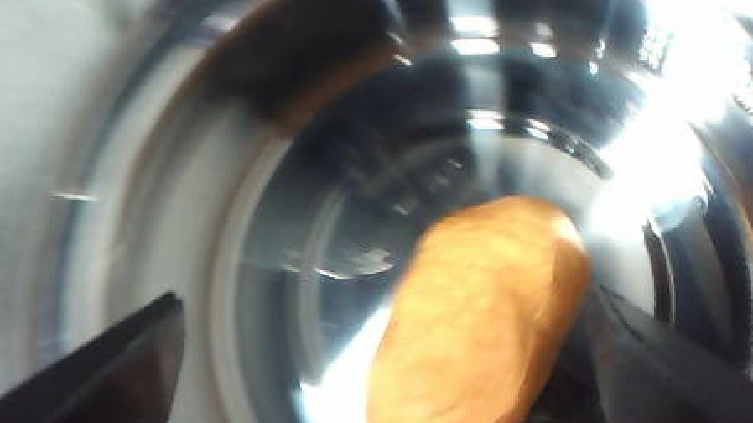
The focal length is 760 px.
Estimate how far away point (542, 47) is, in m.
0.266
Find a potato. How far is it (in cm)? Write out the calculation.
Pixel: (493, 286)
Opposite edges: (394, 303), (549, 372)
Apparent size = sqrt((549 - 394)^2 + (372 - 303)^2) = 170 px
Actual size: about 4.8 cm
Depth = focal length * actual size / apparent size = 760 * 4.8 / 170 = 21.5 cm
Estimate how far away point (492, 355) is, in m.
0.207
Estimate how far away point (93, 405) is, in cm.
9.2
